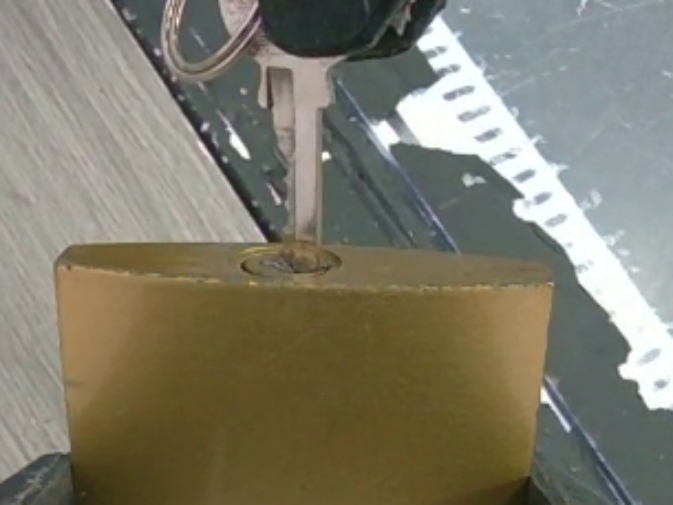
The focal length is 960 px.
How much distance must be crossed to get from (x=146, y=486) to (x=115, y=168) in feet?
0.710

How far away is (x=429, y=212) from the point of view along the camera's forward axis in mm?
370

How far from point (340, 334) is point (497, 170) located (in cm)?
28.0

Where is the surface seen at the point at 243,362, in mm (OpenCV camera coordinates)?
(-12, 15, 124)

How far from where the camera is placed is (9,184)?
31.6 cm

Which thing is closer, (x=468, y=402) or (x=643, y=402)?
(x=468, y=402)

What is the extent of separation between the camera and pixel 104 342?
126 mm

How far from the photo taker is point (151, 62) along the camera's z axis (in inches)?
14.15

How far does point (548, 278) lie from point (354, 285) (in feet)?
0.086

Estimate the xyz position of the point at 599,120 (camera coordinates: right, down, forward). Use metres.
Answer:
(0.114, -0.056, 0.427)

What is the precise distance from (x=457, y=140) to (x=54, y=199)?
0.163m

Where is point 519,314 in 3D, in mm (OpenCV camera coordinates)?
(24, 8, 125)

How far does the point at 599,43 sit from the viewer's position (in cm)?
45.1

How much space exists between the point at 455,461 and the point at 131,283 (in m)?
0.050

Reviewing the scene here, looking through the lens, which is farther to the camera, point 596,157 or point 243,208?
point 596,157

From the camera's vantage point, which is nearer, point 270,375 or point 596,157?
point 270,375

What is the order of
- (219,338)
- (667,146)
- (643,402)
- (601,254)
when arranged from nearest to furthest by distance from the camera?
(219,338) < (643,402) < (601,254) < (667,146)

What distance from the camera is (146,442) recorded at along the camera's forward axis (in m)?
0.129

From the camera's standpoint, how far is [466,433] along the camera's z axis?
128 millimetres

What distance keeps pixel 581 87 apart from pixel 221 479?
0.344m

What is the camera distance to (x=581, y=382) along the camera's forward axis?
356mm

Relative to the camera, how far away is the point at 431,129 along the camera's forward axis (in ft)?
1.279

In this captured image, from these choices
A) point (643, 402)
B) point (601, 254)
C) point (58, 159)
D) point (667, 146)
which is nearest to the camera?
point (58, 159)
